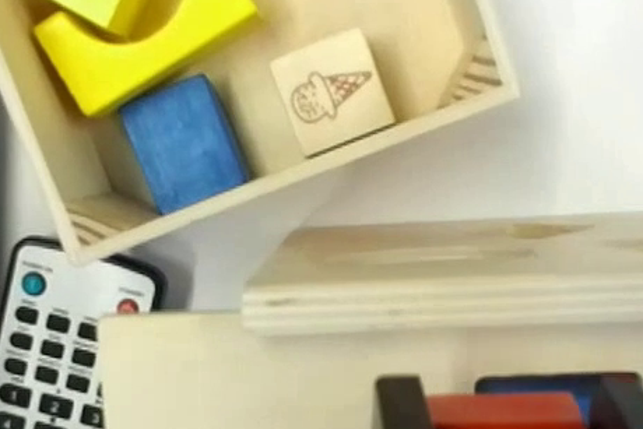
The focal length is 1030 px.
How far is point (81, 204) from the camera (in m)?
0.294
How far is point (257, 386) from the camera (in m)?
0.218
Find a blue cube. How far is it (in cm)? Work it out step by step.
Position in the image: (176, 122)
Opposite edges: (139, 162), (229, 124)
Apparent size = √((229 - 139)² + (162 - 124)²) = 98 px
True size ≈ 3.1 cm
Distance from the camera = focal length · true size / apparent size = 1030 · 3.1 / 98 = 32.6 cm
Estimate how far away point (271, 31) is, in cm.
32.7
